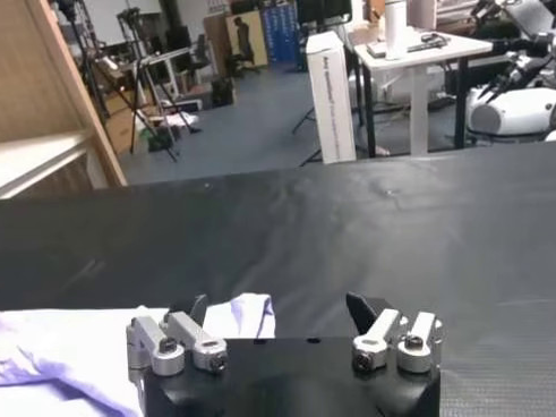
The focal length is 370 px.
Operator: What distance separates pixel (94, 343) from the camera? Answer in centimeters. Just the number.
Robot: 30.8
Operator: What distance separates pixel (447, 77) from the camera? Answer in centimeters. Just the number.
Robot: 320.0
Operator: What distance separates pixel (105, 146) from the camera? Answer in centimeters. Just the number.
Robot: 121.8
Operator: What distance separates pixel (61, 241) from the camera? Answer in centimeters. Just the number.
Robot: 52.7
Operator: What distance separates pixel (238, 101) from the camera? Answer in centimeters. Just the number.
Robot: 523.7
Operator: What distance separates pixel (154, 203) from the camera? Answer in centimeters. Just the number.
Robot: 58.8
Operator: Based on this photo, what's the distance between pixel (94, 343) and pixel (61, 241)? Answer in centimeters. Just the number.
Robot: 27.8
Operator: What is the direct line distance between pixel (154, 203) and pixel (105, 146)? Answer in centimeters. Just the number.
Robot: 76.0
